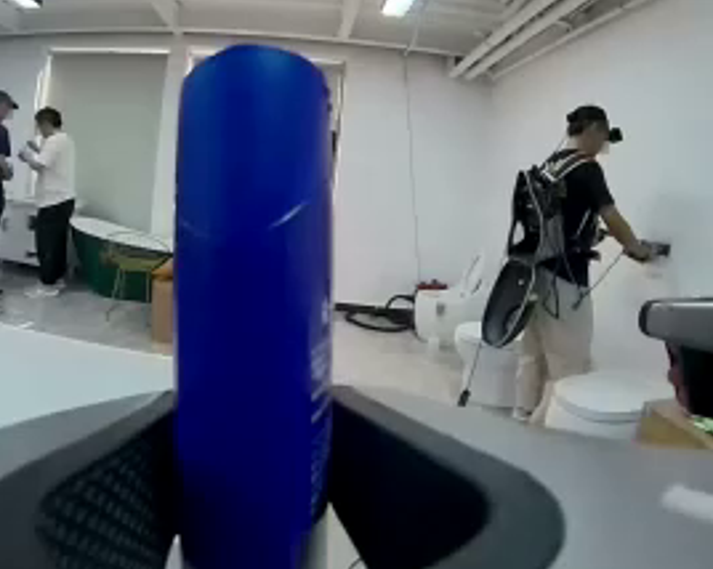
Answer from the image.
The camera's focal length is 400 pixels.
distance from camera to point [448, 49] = 3.69 meters
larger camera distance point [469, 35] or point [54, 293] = point [469, 35]
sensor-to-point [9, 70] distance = 3.05 meters
